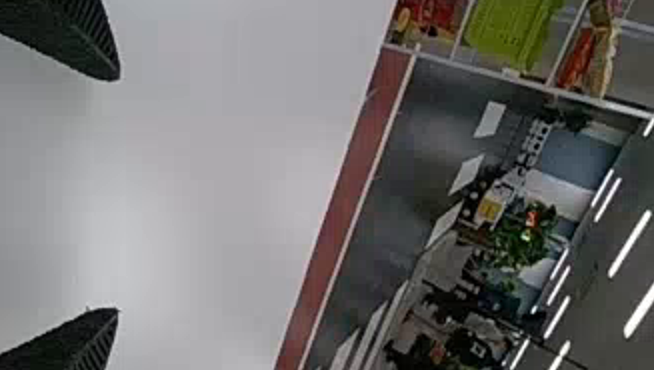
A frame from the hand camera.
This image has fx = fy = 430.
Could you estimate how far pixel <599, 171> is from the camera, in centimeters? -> 919.6 centimeters
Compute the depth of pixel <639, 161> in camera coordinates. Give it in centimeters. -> 886.7 centimeters
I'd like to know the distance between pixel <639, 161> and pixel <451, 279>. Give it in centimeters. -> 450.9 centimeters
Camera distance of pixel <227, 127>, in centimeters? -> 31.6 centimeters
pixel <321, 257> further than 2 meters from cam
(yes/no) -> yes
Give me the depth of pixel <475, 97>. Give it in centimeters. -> 485.8 centimeters
